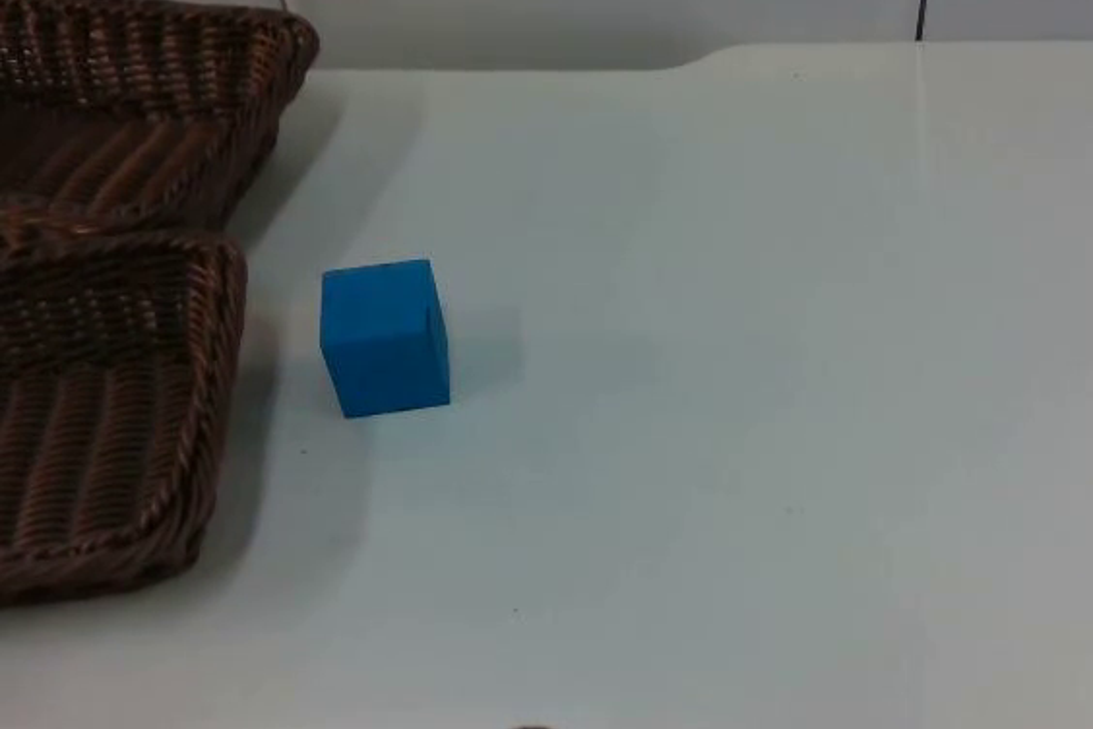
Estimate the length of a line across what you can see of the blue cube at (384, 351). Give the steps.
Physical size ≈ 6.7 cm
Edge pixels: (374, 265), (391, 410)
Size in the image = √((391 - 374)² + (410 - 265)²) = 146 px
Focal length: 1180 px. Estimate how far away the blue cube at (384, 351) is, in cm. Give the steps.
Depth = focal length · physical size / size in the image = 1180 · 6.7 / 146 = 54.2 cm
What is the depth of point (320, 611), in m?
0.49
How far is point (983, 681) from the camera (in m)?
0.44
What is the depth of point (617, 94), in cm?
72.2
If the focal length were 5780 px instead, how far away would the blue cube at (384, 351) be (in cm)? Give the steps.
Depth = focal length · physical size / size in the image = 5780 · 6.7 / 146 = 265.2 cm
